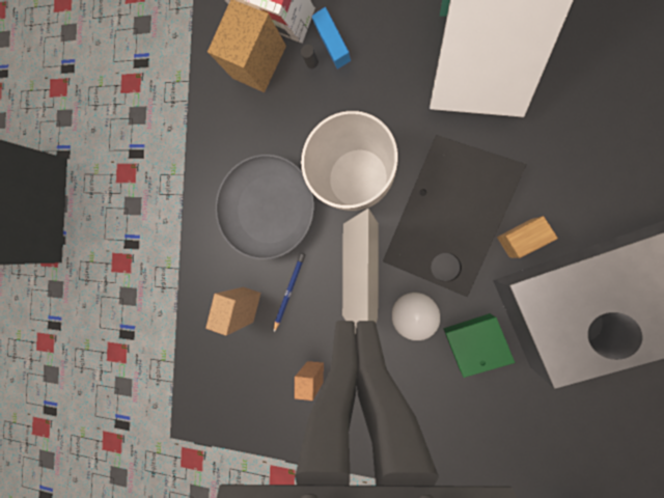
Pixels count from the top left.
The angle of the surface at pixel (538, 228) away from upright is 90 deg.
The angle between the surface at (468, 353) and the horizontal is 0 deg.
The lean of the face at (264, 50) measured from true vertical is 0 deg.
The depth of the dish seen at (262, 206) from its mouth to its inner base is 2 cm.
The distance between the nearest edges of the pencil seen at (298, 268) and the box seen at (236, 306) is 3 cm.
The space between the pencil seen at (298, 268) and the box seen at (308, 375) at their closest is 6 cm.
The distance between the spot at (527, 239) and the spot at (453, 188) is 10 cm.
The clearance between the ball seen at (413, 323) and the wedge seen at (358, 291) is 2 cm.
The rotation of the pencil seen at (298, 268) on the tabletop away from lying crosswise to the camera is 69 deg.
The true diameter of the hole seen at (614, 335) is 5 cm.
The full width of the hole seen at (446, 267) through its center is 4 cm.
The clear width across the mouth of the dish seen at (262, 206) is 14 cm.
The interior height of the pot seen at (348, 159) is 9 cm.
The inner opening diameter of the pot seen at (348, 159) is 10 cm.
